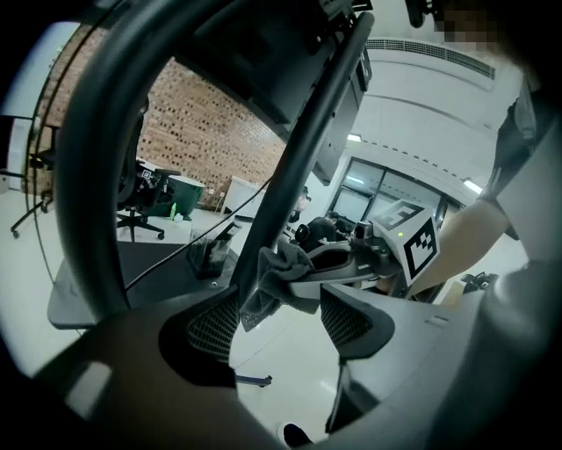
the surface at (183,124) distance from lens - 1.47 m
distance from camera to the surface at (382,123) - 1.81 m
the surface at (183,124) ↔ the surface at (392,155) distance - 4.25 m
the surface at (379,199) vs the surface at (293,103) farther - the surface at (379,199)
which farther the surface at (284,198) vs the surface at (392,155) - the surface at (392,155)
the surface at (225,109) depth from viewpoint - 1.80 m
